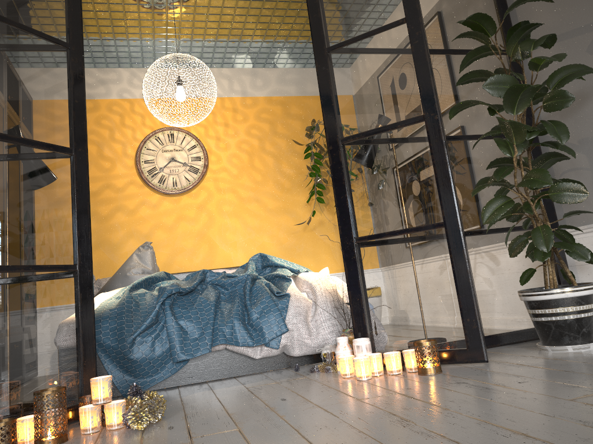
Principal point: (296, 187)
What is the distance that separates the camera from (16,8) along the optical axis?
2.35m

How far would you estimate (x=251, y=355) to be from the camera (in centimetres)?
288

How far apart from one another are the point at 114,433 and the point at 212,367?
1.04 meters

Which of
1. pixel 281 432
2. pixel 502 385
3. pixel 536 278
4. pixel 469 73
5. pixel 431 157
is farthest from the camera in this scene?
pixel 536 278

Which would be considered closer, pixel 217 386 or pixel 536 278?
pixel 217 386

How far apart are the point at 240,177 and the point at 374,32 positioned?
2930mm

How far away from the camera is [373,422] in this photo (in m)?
1.58

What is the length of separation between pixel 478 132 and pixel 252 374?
77.8 inches

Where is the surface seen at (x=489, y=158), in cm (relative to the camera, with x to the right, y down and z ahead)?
(117, -17, 311)

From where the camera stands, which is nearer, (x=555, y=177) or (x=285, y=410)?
(x=285, y=410)

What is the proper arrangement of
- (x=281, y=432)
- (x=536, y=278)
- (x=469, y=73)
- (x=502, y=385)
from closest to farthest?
(x=281, y=432), (x=502, y=385), (x=469, y=73), (x=536, y=278)

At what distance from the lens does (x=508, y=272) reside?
9.73 ft

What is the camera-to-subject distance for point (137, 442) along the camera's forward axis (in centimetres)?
171

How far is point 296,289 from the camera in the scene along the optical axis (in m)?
3.13

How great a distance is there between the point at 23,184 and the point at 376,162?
66.2 inches

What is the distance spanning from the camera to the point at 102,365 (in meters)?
2.77

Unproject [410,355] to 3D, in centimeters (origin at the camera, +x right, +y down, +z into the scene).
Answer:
(52, 78, 235)

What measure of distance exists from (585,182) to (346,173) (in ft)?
4.50

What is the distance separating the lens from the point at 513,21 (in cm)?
337

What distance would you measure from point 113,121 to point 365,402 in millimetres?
4242

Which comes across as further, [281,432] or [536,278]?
[536,278]

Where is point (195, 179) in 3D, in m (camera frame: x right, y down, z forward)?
(-1.04, -0.08, 5.28)

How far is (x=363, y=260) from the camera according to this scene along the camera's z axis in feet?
8.83
